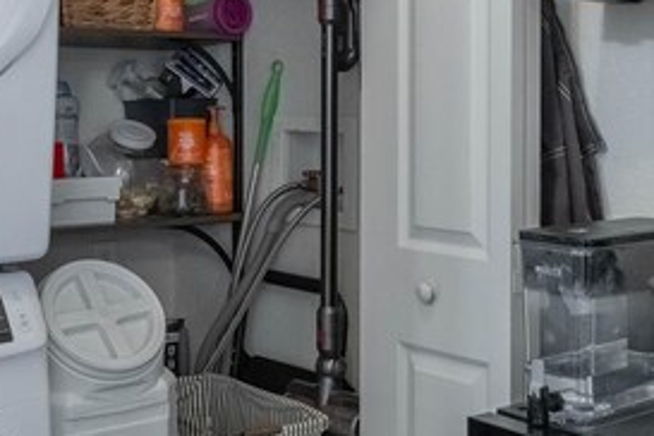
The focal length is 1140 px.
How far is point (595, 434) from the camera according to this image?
1.78 m

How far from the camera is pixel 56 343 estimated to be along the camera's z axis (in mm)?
2116

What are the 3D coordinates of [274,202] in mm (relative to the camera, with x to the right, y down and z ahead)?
(-142, -43, 3070)

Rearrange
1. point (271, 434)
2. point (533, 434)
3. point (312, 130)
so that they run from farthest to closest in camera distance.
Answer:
point (312, 130) > point (271, 434) > point (533, 434)

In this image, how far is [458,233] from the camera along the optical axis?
2236 mm

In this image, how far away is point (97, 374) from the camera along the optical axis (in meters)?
2.12

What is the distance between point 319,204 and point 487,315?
831 millimetres

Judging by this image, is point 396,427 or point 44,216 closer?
point 44,216

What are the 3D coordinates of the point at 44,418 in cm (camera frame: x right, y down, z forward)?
(-49, 34, 199)

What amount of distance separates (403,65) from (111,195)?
31.0 inches

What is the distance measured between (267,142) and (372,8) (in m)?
0.85

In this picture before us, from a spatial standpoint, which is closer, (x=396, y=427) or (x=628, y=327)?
(x=628, y=327)

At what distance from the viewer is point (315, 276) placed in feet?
10.0

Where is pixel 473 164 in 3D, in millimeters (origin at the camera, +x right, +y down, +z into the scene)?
(278, -104, 2194)

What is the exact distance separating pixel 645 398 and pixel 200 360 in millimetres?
1518

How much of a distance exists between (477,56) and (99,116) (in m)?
1.41

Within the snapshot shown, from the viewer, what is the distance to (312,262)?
3.06m

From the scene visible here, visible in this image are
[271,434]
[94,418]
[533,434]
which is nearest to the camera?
[533,434]

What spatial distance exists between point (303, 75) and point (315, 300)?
60 cm

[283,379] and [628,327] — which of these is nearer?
[628,327]

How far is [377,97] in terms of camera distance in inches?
93.0

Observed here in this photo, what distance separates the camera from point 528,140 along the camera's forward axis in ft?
7.14

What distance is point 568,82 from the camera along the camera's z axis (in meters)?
2.23
